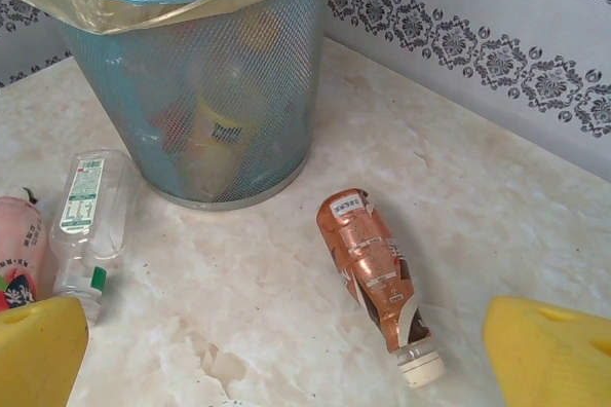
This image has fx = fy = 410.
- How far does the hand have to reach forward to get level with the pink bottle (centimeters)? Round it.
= 22
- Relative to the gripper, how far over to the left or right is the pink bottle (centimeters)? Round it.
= left: 24
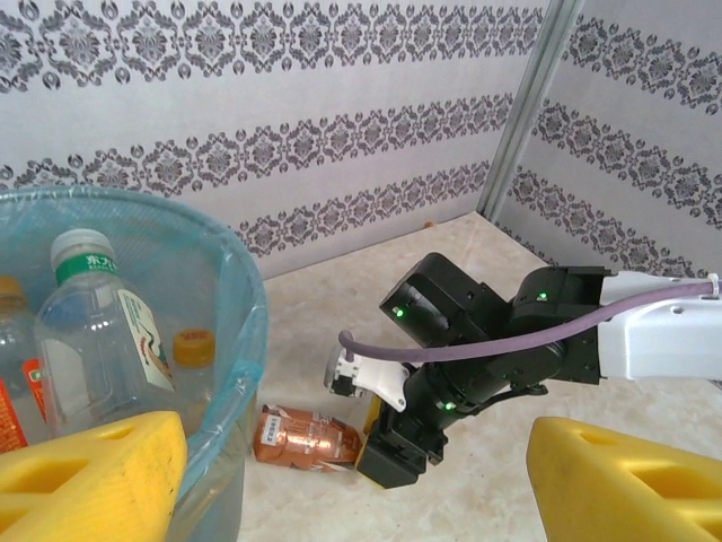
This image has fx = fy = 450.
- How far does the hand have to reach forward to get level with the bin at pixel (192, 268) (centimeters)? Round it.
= 22
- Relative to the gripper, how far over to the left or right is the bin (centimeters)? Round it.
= left: 12
